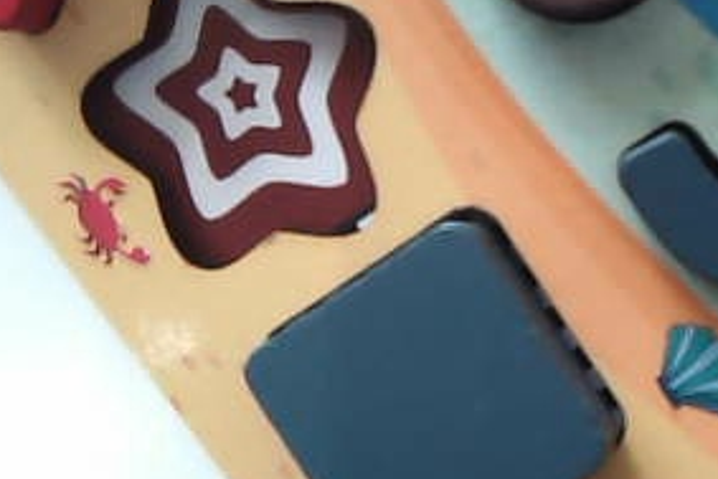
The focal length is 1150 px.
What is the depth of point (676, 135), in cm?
12.2
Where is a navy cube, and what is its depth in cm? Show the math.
Position in the image: (432, 396)
Opposite edges: (310, 477), (559, 320)
Size in pixels = √((559 - 310)² + (477 - 320)²) = 294 px
Physical size ≈ 3.4 cm
Depth = focal length × physical size / size in pixels = 1150 × 3.4 / 294 = 13.3 cm
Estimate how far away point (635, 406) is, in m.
0.137
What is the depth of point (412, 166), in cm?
13.1
